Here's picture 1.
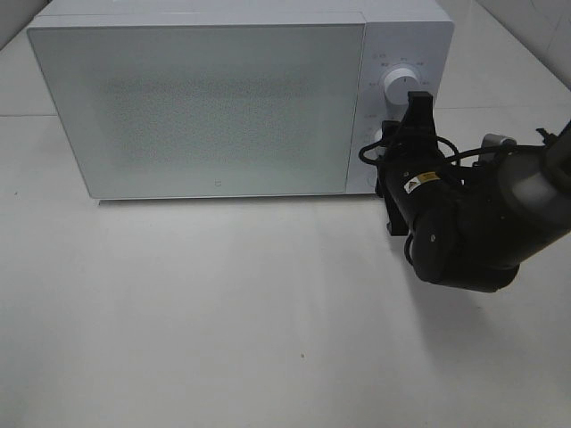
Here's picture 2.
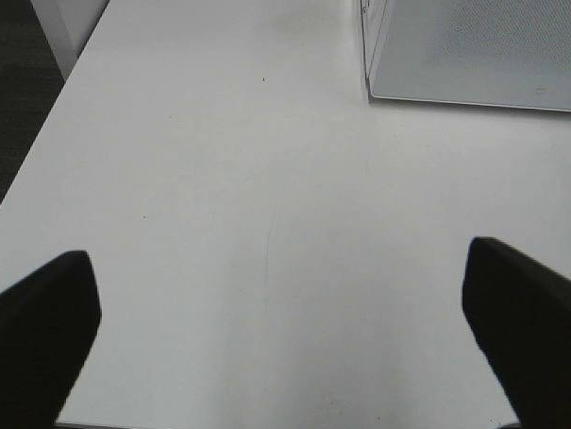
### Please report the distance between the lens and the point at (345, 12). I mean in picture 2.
25.1 in.

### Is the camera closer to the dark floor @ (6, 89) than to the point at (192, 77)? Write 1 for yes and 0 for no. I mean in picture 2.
0

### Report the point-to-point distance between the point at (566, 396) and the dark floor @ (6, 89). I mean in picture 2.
71.0 in.

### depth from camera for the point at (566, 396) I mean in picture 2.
3.4 in.

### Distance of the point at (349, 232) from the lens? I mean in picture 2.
16.9 in.

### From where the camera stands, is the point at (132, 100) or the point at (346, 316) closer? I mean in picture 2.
The point at (346, 316).

